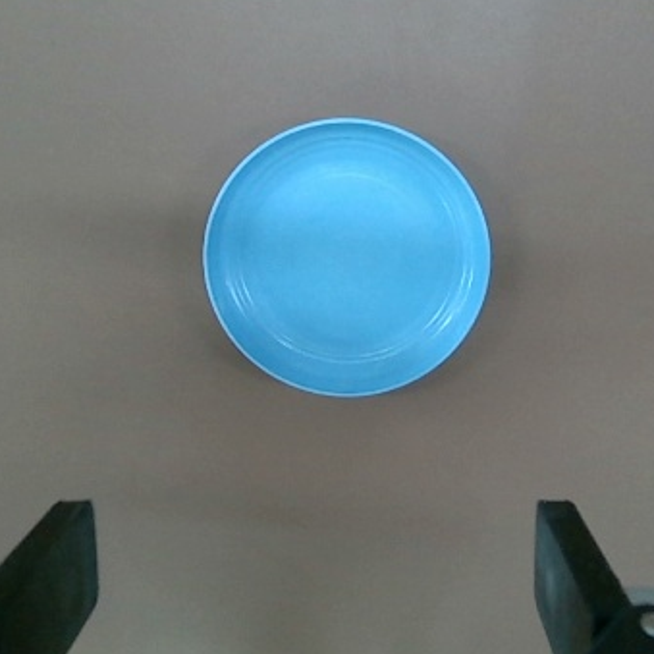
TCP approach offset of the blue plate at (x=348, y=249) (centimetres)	37.2
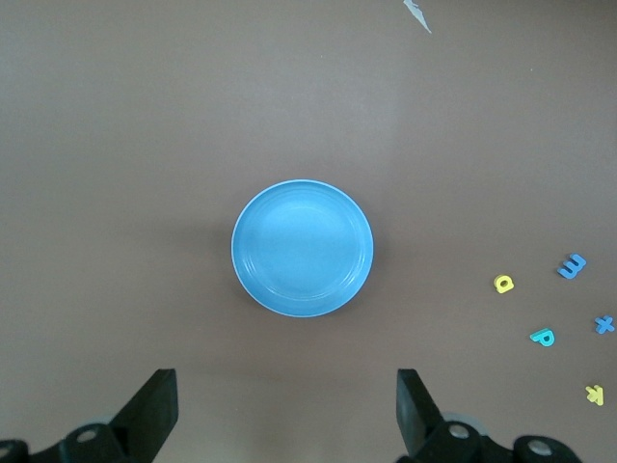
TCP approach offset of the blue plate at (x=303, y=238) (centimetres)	37.6
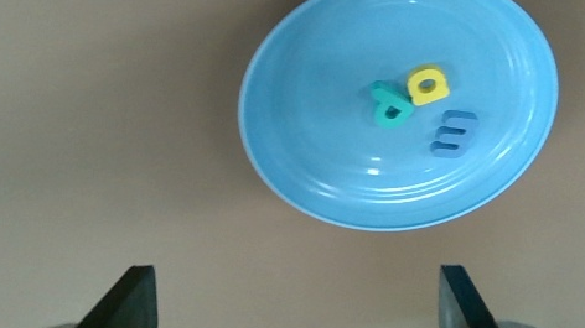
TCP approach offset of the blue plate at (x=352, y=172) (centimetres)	17.7
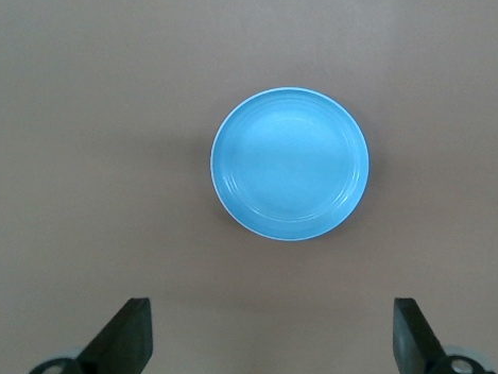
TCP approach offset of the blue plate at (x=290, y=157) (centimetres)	37.1
